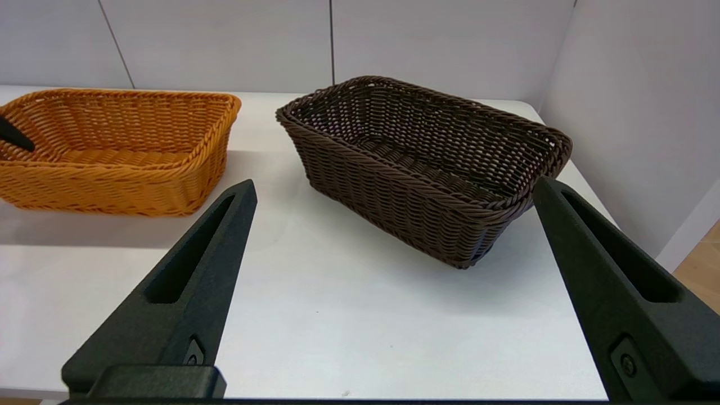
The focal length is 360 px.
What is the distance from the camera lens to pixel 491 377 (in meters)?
0.265

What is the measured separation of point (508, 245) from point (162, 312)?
1.170 feet

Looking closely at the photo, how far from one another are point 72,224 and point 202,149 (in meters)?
0.175

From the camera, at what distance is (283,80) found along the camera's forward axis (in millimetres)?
670

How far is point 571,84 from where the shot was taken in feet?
1.827

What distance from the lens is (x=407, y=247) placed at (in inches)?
14.60

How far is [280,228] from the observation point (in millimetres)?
395

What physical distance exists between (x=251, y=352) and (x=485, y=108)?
355 millimetres

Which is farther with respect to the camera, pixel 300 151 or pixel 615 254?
pixel 300 151

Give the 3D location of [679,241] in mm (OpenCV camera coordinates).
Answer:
(329, 37, 372)

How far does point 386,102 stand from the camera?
49.5cm

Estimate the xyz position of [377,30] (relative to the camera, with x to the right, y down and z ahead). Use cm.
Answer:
(2.9, -29.0, 60.1)

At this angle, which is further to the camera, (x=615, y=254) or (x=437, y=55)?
(x=437, y=55)

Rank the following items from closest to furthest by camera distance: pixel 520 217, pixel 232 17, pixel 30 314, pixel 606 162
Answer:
pixel 30 314 → pixel 520 217 → pixel 606 162 → pixel 232 17

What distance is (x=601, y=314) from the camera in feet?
0.279

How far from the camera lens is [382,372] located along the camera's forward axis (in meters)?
0.268

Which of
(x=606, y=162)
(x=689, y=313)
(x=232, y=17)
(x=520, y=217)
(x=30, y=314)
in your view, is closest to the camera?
(x=689, y=313)

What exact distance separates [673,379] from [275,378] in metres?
0.251

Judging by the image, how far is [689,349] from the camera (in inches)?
2.55

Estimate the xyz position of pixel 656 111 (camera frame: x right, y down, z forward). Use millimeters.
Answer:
(319, -101, 388)

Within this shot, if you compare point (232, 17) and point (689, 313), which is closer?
point (689, 313)

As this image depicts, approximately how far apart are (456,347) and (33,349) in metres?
0.332

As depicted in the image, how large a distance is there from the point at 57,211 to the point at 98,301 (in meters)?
0.173
